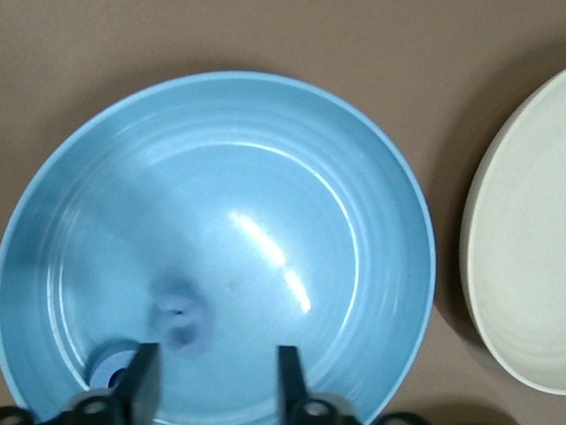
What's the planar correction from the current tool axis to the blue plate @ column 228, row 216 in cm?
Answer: Right by 0.1 centimeters; up by 5.4 centimeters.
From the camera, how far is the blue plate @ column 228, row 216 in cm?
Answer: Around 21.9 centimeters.
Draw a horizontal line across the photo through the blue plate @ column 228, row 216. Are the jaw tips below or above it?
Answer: Below.
